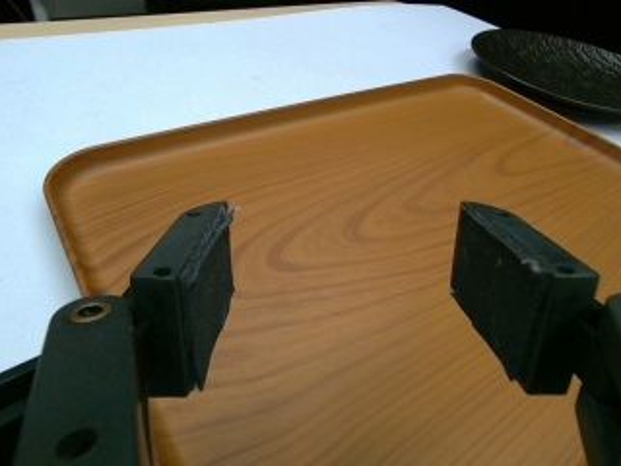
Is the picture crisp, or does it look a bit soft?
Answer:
It looks a bit soft and grainy, though the main objects are still easy to make out.
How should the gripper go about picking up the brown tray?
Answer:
It should pinch the raised rim and keep the tray level while lifting, since the tray looks too wide to grasp across.
Estimate depth: the spot at pixel x=247, y=399. No need to be exact.
Answer:
16 centimetres.
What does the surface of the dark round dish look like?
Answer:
It is dark and slightly shiny, with a rippled, uneven texture.
